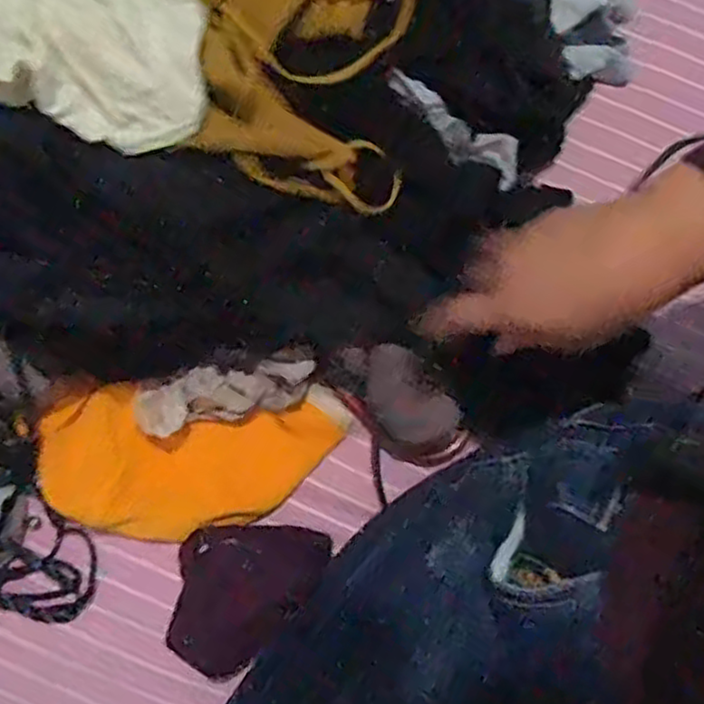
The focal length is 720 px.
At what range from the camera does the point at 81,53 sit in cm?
35.9

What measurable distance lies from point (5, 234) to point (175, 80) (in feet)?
0.542

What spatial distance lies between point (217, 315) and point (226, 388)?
2.02 inches

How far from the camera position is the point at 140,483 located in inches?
19.45

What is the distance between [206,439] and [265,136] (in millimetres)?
223

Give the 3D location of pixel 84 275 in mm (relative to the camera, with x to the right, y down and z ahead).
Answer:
(-174, -50, 461)

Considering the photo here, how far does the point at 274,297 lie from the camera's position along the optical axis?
0.485 meters

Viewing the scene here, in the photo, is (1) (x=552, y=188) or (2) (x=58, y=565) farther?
(1) (x=552, y=188)

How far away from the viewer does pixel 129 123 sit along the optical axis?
1.178 feet

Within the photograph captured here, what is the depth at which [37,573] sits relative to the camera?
1.629ft

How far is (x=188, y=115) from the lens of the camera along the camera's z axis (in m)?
0.356

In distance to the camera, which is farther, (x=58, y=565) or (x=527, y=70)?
(x=527, y=70)

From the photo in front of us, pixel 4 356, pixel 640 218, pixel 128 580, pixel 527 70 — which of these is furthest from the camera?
pixel 527 70

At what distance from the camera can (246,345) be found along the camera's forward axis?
495 mm

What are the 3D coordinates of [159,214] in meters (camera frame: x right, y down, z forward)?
(-0.123, -0.088, 0.453)

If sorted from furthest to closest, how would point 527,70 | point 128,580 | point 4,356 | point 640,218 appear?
1. point 527,70
2. point 128,580
3. point 4,356
4. point 640,218

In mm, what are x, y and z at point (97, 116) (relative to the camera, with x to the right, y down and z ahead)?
(-130, -120, 360)

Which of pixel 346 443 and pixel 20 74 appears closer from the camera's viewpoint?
pixel 20 74

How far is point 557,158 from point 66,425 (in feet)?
1.385

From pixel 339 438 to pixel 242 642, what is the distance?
0.157m

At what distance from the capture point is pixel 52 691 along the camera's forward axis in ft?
1.637

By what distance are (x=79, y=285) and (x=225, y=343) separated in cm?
10.3

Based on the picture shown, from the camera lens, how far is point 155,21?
14.17 inches
